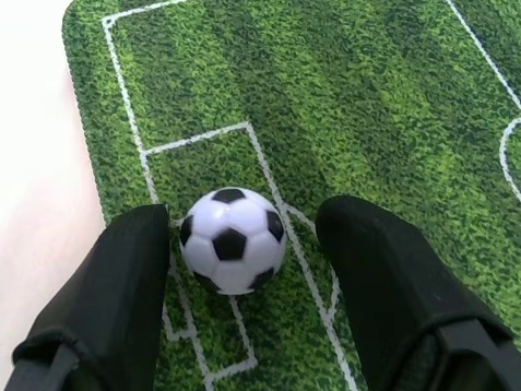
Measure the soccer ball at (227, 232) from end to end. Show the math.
True size ≈ 2.2 cm
Opposite edges: (200, 198), (265, 280)
Apparent size = √((265 - 200)² + (280 - 198)²) = 105 px
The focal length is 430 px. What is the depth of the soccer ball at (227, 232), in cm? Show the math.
Depth = focal length × true size / apparent size = 430 × 2.2 / 105 = 9.0 cm
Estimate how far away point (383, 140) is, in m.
0.122
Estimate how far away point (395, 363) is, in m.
0.064
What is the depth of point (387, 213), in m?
0.082
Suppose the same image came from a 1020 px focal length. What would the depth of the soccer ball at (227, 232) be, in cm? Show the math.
Depth = focal length × true size / apparent size = 1020 × 2.2 / 105 = 21.4 cm
